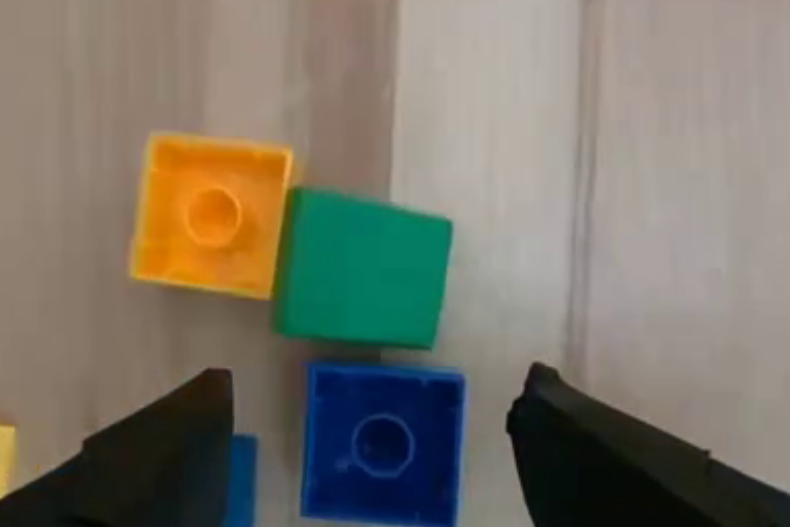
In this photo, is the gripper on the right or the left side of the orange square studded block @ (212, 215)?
right
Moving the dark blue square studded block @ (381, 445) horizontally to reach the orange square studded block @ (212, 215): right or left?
left
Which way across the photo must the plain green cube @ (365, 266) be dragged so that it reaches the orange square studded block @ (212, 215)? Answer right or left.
left
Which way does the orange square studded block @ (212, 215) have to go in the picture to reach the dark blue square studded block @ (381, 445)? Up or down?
down
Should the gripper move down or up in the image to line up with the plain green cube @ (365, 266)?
up
